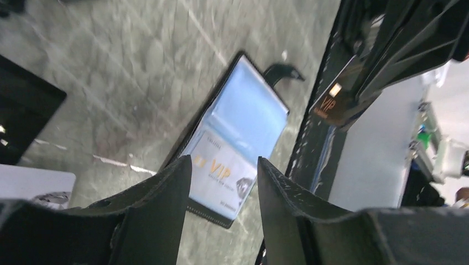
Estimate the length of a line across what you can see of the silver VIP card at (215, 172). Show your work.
Real size ≈ 6.0 cm
Endpoints: (200, 203), (230, 146)
Size in pixels = √((230 − 200)² + (203 − 146)²) = 64 px
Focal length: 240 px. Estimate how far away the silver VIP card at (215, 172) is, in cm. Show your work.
Depth = focal length × real size ÷ size in pixels = 240 × 6.0 ÷ 64 = 22.5 cm
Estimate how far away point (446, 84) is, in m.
1.360
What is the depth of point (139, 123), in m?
0.184
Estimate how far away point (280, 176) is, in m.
0.107
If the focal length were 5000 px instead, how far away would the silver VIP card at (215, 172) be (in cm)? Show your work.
Depth = focal length × real size ÷ size in pixels = 5000 × 6.0 ÷ 64 = 468.8 cm
